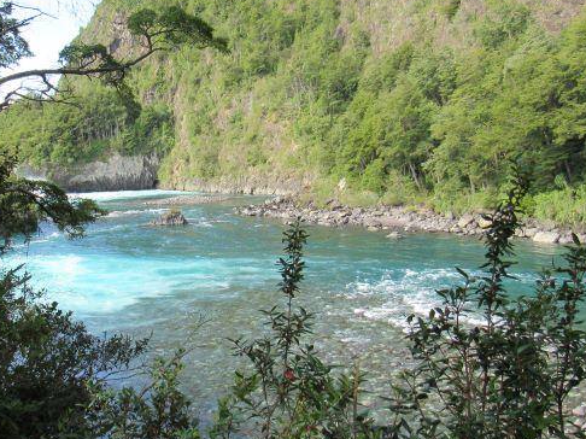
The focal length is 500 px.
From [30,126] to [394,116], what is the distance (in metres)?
45.2

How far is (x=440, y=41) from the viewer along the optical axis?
4036 cm

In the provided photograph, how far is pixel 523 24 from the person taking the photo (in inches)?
1298

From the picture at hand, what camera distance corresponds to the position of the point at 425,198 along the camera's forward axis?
3204cm

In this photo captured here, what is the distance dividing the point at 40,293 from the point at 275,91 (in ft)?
188

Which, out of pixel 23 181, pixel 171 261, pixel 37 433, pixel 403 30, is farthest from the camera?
pixel 403 30

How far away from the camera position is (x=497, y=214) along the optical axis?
7.57ft

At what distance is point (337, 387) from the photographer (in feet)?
7.19

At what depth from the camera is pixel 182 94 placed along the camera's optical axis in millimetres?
71117

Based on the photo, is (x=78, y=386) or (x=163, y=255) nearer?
(x=78, y=386)

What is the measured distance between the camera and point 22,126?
2291 inches

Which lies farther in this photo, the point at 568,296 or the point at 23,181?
the point at 23,181

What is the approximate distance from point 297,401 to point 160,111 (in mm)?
73637

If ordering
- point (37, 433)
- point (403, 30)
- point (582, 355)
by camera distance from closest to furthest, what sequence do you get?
1. point (582, 355)
2. point (37, 433)
3. point (403, 30)

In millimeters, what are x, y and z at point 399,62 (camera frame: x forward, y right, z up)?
(40412, 8295, 12552)

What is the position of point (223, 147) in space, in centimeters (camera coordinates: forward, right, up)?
(6155, -878, 901)

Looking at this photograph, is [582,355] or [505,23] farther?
[505,23]

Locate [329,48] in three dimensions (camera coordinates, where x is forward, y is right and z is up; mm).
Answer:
(54251, 3825, 18573)

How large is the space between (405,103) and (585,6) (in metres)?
10.5

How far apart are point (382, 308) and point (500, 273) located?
32.5ft

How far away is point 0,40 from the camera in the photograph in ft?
17.7

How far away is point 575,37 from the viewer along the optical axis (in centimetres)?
2391

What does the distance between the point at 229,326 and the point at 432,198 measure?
22.9m
